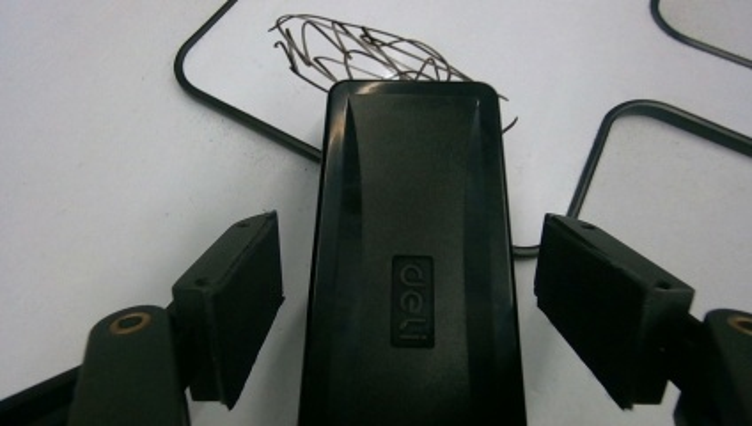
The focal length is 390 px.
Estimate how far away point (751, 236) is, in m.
0.13
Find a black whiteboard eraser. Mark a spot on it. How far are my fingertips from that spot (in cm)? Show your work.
Where the fingertips would meet: at (408, 238), depth ≈ 11.4 cm
Black whiteboard eraser: at (408, 258), depth ≈ 8.1 cm
Forward = object depth − fingertip depth = 8.1 − 11.4 = -3.3 cm
Right of the fingertips ≈ -0.3 cm
Down from the fingertips ≈ 0.2 cm
Distance = √(forward² + right² + down²) = √((-3.3)² + (-0.3)² + 0.2²) = 3.3 cm
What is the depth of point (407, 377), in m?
0.07
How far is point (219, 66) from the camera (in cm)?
15.5
